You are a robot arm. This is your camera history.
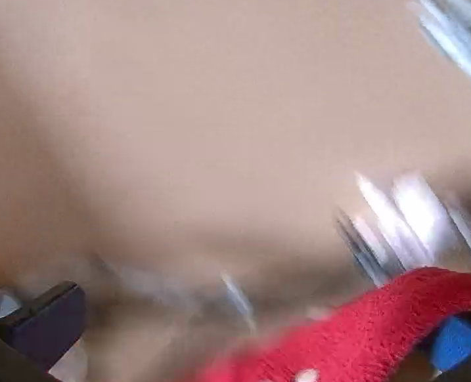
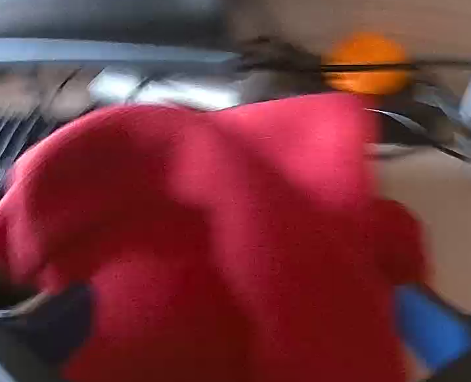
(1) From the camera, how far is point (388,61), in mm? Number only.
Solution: 375
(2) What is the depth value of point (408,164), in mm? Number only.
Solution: 373
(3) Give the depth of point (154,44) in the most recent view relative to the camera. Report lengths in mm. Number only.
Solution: 355
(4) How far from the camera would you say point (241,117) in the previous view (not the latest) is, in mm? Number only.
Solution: 280
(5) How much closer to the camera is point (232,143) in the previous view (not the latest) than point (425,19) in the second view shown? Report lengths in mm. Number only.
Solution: 63
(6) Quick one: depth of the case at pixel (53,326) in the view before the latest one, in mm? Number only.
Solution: 108
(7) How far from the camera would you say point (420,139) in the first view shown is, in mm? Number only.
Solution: 284
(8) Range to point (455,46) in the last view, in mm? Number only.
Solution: 352
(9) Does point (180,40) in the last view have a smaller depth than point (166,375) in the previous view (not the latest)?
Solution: Nope.
